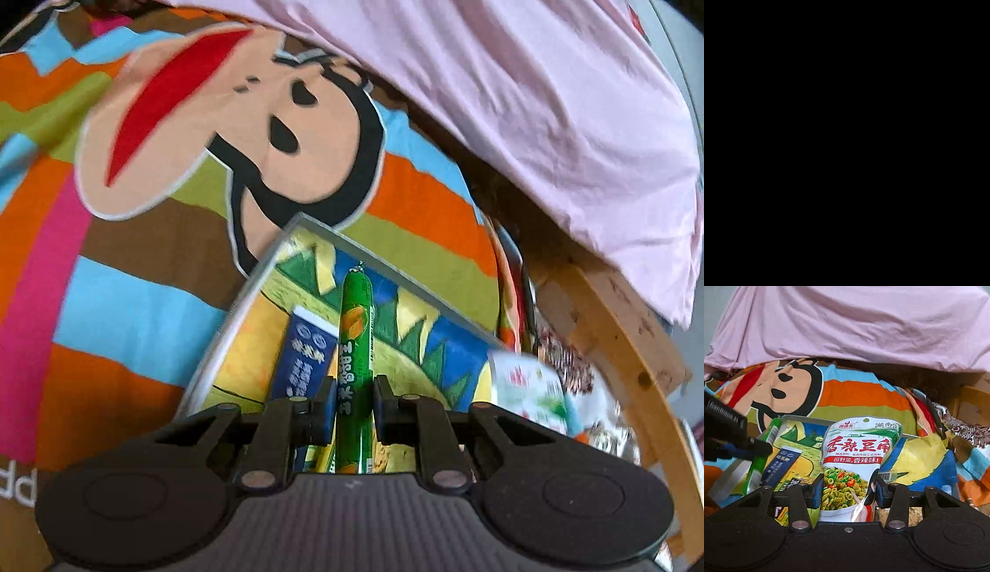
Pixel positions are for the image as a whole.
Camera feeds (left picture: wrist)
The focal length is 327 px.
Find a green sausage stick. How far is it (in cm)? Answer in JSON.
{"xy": [355, 348], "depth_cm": 15.6}
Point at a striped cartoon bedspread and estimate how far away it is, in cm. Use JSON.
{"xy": [132, 286], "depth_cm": 17.9}
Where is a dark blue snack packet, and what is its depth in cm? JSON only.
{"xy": [304, 357], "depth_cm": 24.1}
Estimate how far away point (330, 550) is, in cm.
4.1
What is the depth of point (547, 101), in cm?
36.7
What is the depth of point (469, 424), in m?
0.091
